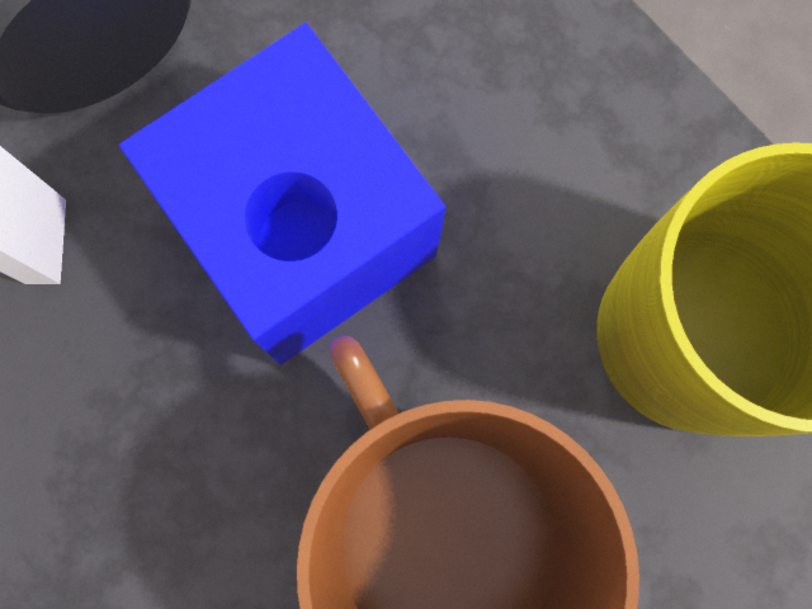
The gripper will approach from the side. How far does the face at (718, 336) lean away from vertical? 90°
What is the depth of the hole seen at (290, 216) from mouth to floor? 3.1 cm
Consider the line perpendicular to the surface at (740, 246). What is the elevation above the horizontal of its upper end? 5°
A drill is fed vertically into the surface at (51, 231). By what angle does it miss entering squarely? 90°
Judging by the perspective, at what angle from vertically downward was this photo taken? 11°
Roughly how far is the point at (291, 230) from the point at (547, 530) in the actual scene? 14.3 cm
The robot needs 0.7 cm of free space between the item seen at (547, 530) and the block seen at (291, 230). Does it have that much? yes
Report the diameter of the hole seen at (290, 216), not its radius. 3.0 cm
